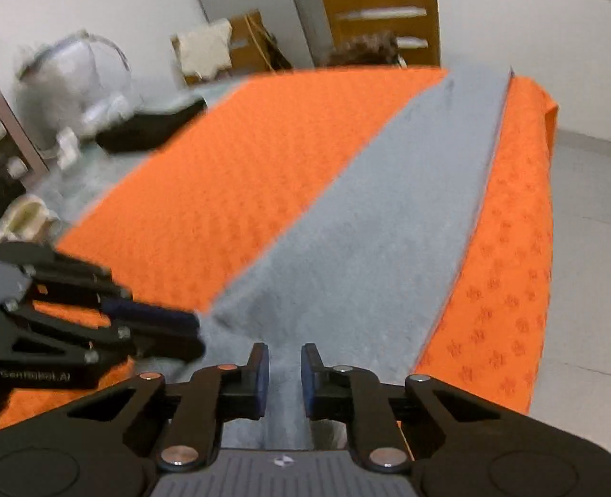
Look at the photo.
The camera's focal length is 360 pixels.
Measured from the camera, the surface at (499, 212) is 27.0 centimeters away.
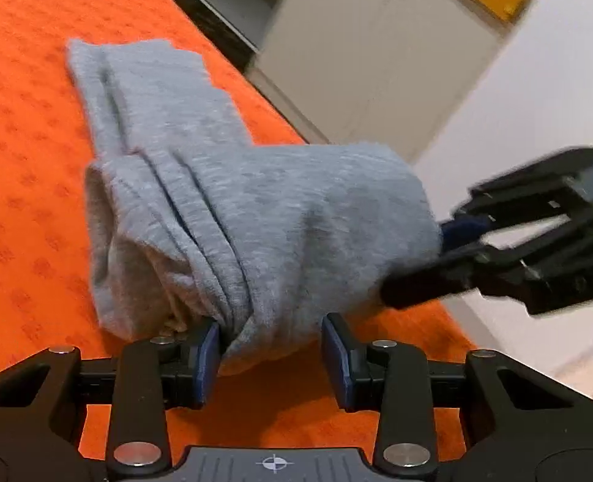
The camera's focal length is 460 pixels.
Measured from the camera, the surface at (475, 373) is 8.5 centimeters away.
